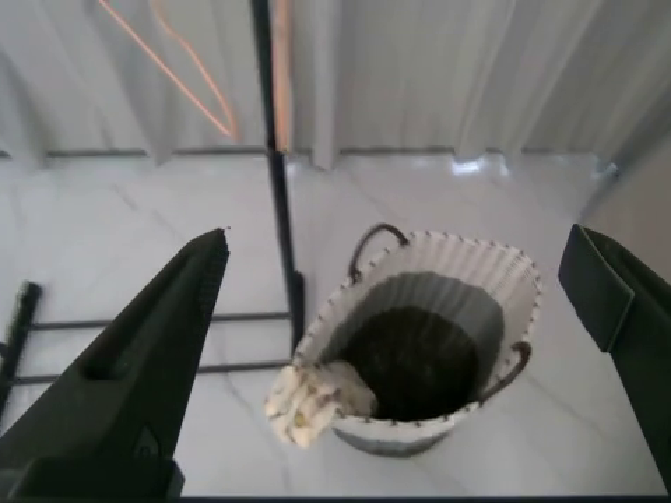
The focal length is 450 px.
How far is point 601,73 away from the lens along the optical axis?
1.380m

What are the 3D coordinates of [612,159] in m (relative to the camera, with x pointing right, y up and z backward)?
(1.043, 0.345, -1.635)

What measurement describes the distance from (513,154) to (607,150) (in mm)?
374

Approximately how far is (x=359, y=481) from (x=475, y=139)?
115.7cm

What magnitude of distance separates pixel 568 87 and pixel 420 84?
486 millimetres

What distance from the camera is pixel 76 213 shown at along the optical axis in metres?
1.448

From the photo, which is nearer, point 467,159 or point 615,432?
point 615,432

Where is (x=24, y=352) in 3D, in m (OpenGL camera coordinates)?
(-0.802, -0.262, -1.208)

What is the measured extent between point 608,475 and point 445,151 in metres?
1.131

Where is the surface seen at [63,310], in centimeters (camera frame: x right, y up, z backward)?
(-74.2, -16.3, -127.6)

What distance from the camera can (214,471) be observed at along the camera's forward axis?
107.9 cm

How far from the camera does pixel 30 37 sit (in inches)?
49.19

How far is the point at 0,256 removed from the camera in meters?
1.355

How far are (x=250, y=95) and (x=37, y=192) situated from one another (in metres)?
0.744

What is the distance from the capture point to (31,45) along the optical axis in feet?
4.162

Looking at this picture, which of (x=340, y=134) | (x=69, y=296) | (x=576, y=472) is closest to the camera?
(x=576, y=472)

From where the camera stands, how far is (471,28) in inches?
49.36

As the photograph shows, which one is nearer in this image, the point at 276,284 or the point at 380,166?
the point at 276,284

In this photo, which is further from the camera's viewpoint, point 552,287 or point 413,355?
point 552,287

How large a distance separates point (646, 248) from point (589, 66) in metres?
0.584

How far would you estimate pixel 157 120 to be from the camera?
4.768 feet

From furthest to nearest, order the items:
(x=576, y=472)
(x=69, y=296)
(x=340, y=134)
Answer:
(x=340, y=134) > (x=69, y=296) > (x=576, y=472)

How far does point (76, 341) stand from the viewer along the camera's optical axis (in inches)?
48.31
